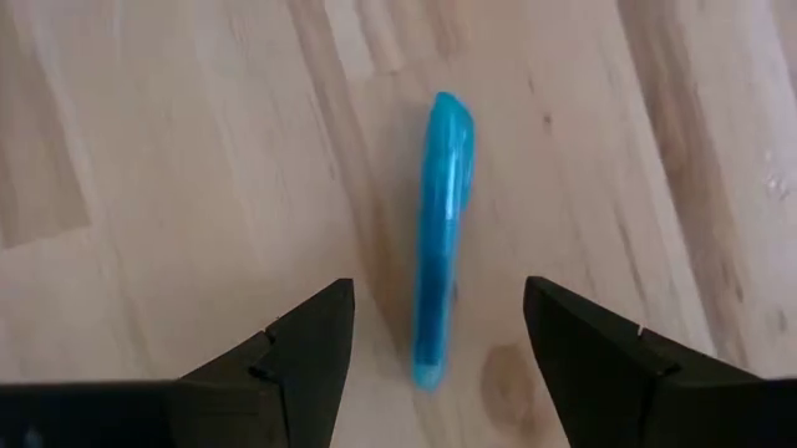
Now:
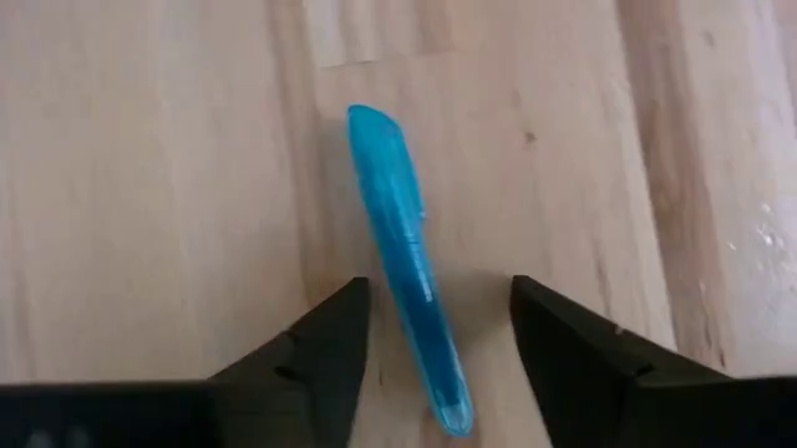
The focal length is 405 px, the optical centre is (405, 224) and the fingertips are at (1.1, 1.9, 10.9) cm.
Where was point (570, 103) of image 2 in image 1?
[581, 86]
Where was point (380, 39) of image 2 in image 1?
[402, 50]
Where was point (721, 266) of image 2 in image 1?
[731, 210]
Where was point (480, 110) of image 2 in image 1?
[499, 100]
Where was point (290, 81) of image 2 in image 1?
[328, 96]
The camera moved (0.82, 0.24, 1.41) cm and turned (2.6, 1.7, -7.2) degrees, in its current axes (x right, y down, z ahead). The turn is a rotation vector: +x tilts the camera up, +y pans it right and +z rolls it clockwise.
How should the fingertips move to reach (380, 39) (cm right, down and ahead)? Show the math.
Same point in image 1: (402, 50)
Lens distortion: small
Without the rotation = (402, 50) rotated by (-2.6, -1.7, 7.2) degrees = (410, 72)
Disparity in y = 72 - 39 = 33 px
Pixels from centre = 72 - 224 = -152 px
Depth = (focal length * move down - pixels from centre * move ahead) / disparity = (405 * 0.24 - (-152) * 1.41) / 33 = (97.2 - (-214.32)) / 33 = 311.52 / 33 = 9.4 cm
Right of the camera = (x - centre x) * depth / focal length = (380 - 405) * 9.4 / 405 = -0.6 cm
Down from the camera = (y - centre y) * depth / focal length = (39 - 224) * 9.4 / 405 = -4.3 cm
Offset = (right, down, depth) - fingertips = (-0.6, -4.3, 9.4) - (1.1, 1.9, 10.9) = (-1.7, -6.2, -1.5) cm
Would the fingertips close on that exact spot? no
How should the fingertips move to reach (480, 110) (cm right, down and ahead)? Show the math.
Same point in image 1: (499, 100)
Lens distortion: small
Without the rotation = (499, 100) rotated by (-2.6, -1.7, 7.2) degrees = (499, 132)
Disparity in y = 132 - 110 = 22 px
Pixels from centre = 132 - 224 = -92 px
Depth = (focal length * move down - pixels from centre * move ahead) / disparity = (405 * 0.24 - (-92) * 1.41) / 22 = (97.2 - (-129.72)) / 22 = 226.92 / 22 = 10.3 cm
Right of the camera = (x - centre x) * depth / focal length = (480 - 405) * 10.3 / 405 = 1.9 cm
Down from the camera = (y - centre y) * depth / focal length = (110 - 224) * 10.3 / 405 = -2.9 cm
Offset = (right, down, depth) - fingertips = (1.9, -2.9, 10.3) - (1.1, 1.9, 10.9) = (0.8, -4.8, -0.6) cm
Would the fingertips close on that exact spot? no
